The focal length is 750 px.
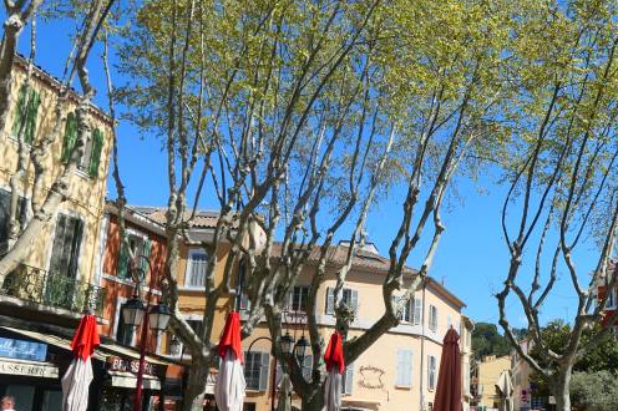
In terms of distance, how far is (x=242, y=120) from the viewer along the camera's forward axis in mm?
18187

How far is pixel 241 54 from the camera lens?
1633cm

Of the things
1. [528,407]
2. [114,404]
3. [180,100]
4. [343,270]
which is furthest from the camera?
[528,407]

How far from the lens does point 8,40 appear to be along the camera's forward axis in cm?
1076

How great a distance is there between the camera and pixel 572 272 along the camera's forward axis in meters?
20.6

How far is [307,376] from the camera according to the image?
36.2 m

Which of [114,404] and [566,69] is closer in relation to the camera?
[566,69]

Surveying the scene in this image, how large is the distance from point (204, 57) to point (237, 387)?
27.5 ft

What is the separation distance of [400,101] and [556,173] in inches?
210

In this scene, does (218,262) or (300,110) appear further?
(218,262)

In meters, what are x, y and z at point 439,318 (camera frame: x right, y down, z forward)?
(7.37, 6.39, 42.05)

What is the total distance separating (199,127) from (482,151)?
826cm

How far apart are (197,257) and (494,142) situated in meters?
16.6

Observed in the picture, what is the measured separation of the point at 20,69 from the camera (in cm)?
1969

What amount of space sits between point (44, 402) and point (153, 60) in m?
9.59

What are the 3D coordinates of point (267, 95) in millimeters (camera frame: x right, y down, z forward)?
(-927, -2466, 16889)

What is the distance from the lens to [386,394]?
117 ft

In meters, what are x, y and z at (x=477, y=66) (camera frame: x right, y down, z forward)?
(3.99, -3.28, 17.58)

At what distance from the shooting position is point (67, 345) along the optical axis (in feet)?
58.8

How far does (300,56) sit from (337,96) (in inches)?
111

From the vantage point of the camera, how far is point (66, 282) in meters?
20.6

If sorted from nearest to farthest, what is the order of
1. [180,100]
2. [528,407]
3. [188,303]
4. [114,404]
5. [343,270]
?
[180,100] → [343,270] → [114,404] → [188,303] → [528,407]
